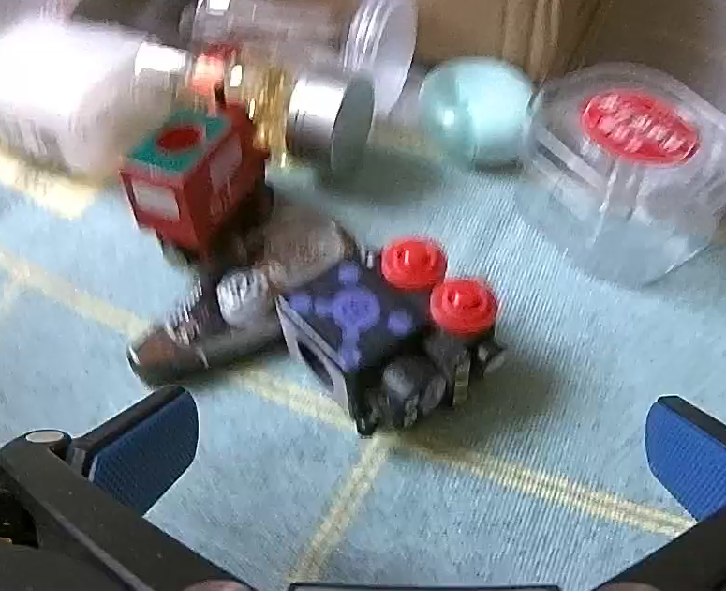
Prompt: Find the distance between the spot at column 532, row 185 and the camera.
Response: The camera is separated from the spot at column 532, row 185 by 245 mm.

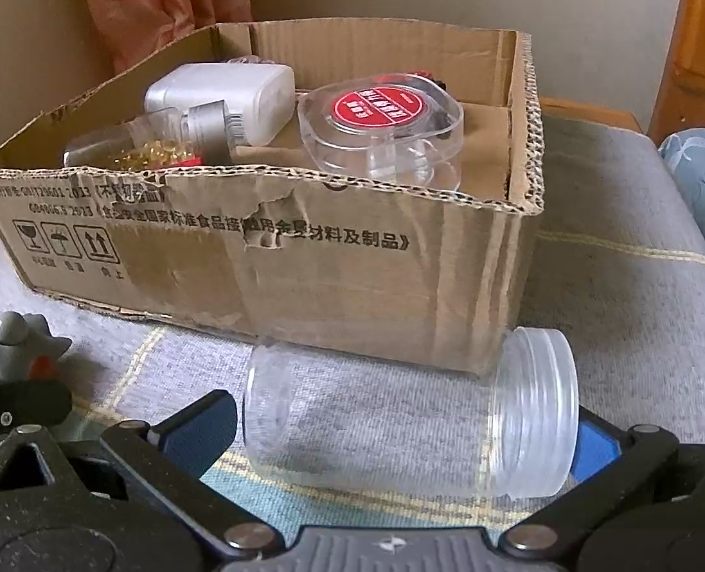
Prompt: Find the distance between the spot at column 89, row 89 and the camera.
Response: The camera is separated from the spot at column 89, row 89 by 639 mm.

